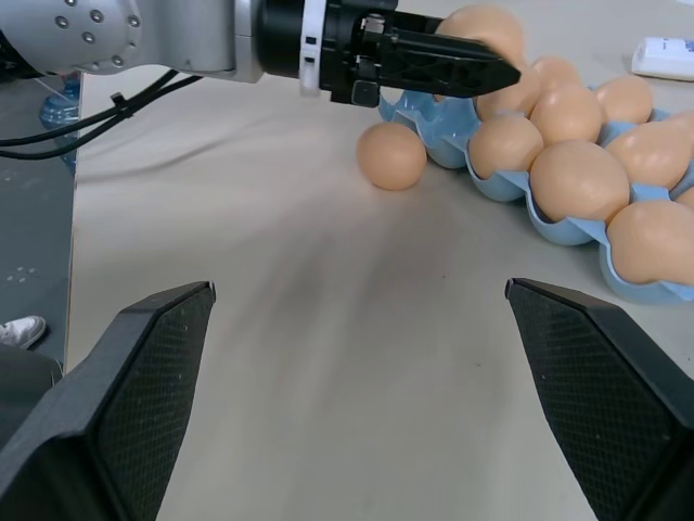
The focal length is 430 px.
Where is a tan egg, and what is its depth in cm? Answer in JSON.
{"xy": [652, 232], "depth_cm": 20.3}
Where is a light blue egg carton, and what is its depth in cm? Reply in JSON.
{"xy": [447, 124], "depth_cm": 30.4}
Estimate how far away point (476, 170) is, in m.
0.260
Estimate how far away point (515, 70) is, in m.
0.217
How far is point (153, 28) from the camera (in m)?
0.198
